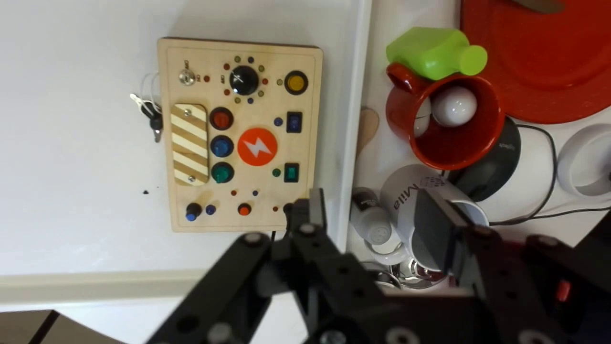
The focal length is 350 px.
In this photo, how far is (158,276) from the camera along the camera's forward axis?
428 millimetres

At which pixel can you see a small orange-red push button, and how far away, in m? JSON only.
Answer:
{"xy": [244, 209], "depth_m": 0.371}

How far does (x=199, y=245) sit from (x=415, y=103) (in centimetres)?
29.1

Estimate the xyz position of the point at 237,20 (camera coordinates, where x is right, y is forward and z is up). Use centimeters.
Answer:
(-6.5, 33.3, 14.5)

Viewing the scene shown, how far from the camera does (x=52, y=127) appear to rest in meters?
0.344

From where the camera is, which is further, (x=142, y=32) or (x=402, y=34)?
(x=402, y=34)

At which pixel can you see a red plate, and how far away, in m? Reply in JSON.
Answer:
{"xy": [539, 61], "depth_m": 0.385}

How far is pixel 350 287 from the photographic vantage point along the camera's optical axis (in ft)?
0.295

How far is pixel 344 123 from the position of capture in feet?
1.207

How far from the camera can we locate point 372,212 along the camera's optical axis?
36.8 centimetres

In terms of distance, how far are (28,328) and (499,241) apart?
1.674 m

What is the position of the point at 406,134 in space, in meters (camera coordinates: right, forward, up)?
(0.097, 0.335, 0.036)

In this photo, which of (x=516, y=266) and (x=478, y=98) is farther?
(x=478, y=98)

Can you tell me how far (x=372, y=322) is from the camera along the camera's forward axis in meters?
0.075

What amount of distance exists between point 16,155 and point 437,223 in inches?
15.74

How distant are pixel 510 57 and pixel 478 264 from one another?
358 millimetres

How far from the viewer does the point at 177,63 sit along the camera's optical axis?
12.30 inches

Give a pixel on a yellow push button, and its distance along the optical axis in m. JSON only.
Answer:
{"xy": [296, 83], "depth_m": 0.334}

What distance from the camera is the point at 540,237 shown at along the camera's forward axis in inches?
4.79

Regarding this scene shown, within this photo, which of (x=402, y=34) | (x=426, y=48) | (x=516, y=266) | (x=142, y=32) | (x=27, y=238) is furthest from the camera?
(x=27, y=238)
